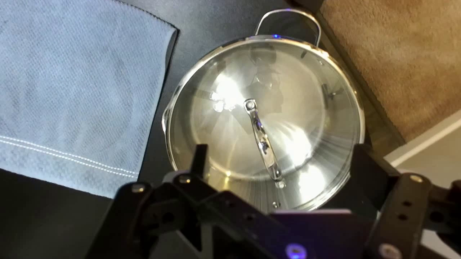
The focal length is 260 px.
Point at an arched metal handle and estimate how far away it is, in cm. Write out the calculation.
Location: (266, 151)
Opposite edges: (247, 99), (277, 181)
Apparent size = sqrt((277 - 247)^2 + (181 - 99)^2) = 87 px
Actual size: about 9.8 cm
Depth = focal length * actual size / apparent size = 260 * 9.8 / 87 = 29.3 cm
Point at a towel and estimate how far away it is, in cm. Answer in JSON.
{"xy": [84, 47], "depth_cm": 40.8}
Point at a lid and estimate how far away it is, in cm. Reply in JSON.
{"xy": [264, 103], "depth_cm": 43.6}
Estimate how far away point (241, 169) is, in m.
0.47
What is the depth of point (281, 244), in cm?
7.2
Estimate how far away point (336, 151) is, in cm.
38.8
